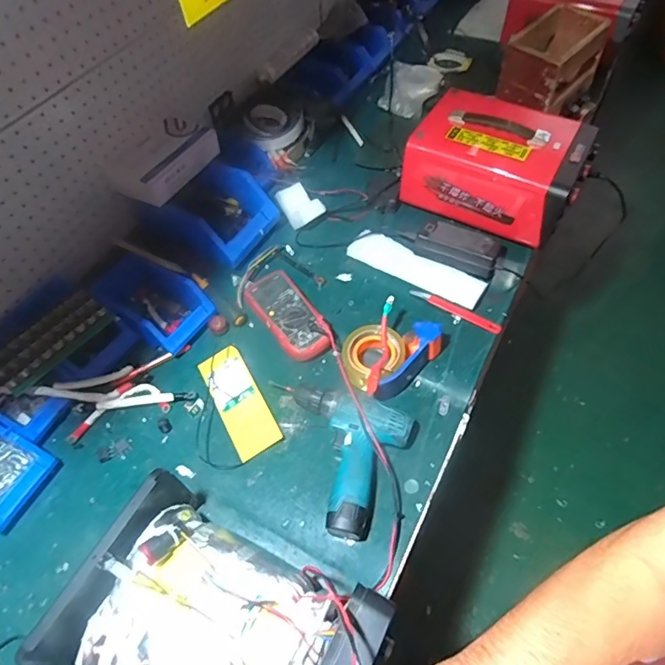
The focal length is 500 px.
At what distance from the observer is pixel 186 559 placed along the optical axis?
560 mm

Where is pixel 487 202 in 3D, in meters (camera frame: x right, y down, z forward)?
(0.286, -0.239, 0.920)

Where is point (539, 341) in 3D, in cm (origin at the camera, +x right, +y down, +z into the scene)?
(71.3, 3.0, 171.4)

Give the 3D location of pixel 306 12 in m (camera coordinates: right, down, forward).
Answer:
(-0.063, -0.786, 1.222)

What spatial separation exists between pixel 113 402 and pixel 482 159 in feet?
2.492

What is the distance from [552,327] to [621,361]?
241 mm

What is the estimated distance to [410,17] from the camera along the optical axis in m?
1.384

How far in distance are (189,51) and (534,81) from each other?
706mm

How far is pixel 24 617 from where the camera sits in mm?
645

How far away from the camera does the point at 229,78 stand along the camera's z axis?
3.646 ft

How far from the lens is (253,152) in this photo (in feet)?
3.456

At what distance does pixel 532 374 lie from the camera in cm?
167.6

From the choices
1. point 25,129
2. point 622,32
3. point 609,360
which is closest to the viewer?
point 25,129

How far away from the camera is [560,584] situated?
0.379 m

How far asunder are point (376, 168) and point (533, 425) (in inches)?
38.16

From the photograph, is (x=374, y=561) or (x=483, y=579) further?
(x=483, y=579)

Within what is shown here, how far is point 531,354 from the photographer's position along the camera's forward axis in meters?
1.703

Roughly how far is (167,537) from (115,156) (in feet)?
2.209

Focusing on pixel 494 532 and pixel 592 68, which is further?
pixel 494 532

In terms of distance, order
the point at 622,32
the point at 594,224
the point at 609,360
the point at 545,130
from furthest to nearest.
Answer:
the point at 594,224 > the point at 609,360 > the point at 622,32 > the point at 545,130

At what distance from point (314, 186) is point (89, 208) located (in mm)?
451

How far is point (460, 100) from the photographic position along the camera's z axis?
975 mm

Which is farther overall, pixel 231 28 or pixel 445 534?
pixel 445 534
